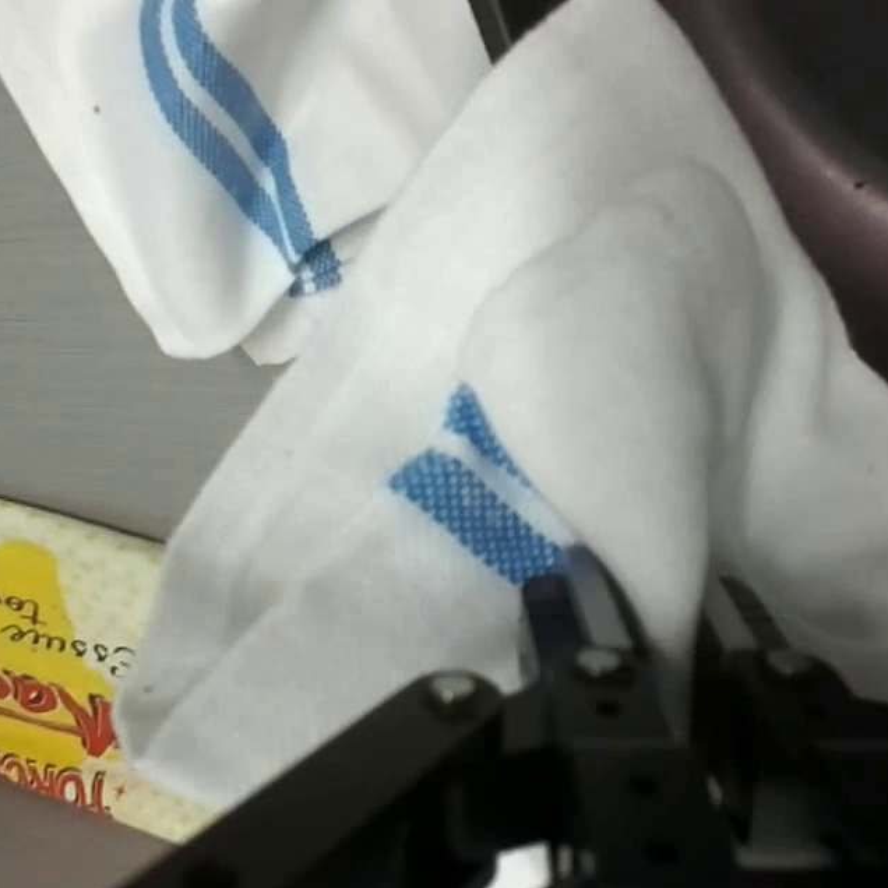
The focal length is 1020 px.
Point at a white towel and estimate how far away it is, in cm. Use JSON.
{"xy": [580, 379], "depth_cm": 15.2}
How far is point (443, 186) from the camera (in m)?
0.16
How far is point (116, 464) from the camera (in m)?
0.49
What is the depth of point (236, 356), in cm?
41.4
